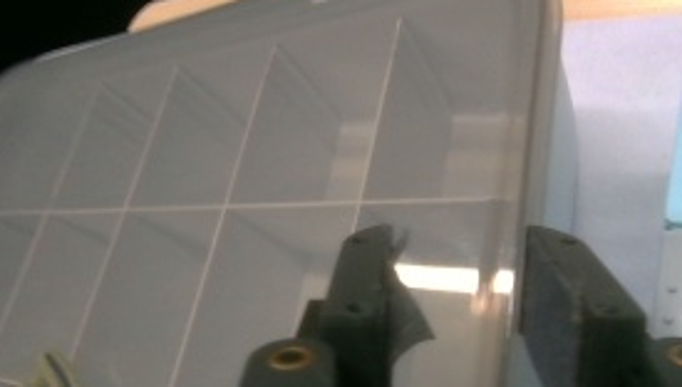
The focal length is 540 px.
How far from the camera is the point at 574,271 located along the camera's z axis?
3.11 inches

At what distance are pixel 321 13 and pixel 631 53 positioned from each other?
0.398 feet

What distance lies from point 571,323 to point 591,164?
141 mm

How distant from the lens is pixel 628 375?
0.216 ft

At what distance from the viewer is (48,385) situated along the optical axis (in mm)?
200

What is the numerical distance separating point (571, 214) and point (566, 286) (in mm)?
118

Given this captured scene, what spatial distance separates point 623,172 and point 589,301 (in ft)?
0.449

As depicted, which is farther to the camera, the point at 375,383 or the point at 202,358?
the point at 202,358

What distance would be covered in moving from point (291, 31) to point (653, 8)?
153mm

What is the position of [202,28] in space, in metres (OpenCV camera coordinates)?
(-0.058, -0.069, 0.243)

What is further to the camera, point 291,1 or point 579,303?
point 291,1

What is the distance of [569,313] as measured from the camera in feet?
0.236

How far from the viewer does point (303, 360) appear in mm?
71

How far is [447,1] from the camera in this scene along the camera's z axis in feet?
0.567

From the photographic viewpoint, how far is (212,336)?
18.8 centimetres

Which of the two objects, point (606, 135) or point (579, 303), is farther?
point (606, 135)

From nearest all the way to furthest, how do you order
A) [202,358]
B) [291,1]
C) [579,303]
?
1. [579,303]
2. [202,358]
3. [291,1]

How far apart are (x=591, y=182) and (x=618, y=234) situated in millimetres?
23

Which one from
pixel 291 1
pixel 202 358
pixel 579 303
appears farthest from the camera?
pixel 291 1

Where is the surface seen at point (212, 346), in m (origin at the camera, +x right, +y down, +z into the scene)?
(-0.043, 0.052, 0.186)

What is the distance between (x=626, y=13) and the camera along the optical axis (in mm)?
227

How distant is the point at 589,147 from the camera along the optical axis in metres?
0.197

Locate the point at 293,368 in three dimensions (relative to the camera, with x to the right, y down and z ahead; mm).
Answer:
(-6, 22, 68)
